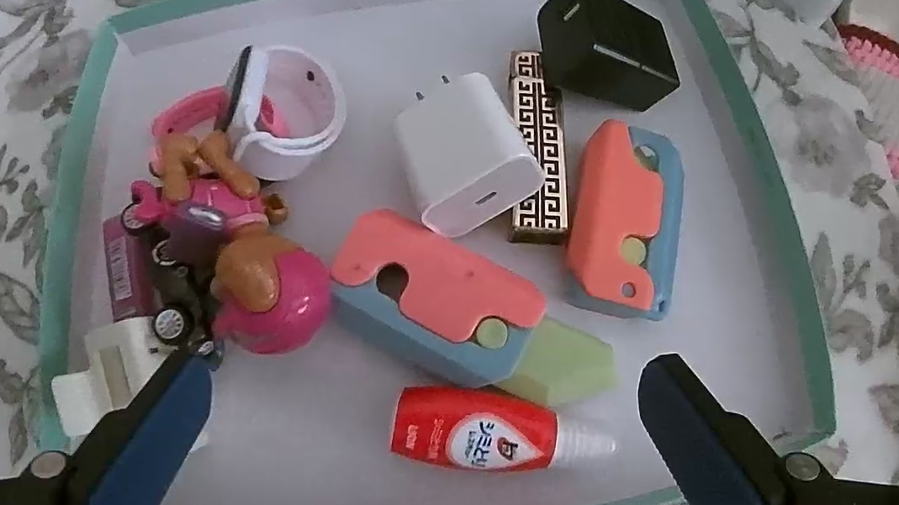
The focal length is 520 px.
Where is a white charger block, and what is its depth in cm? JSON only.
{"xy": [469, 163], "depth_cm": 16.6}
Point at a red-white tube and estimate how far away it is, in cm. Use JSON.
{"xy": [441, 425], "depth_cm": 14.9}
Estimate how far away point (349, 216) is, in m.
0.200
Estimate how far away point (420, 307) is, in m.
0.165
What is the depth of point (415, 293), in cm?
16.7
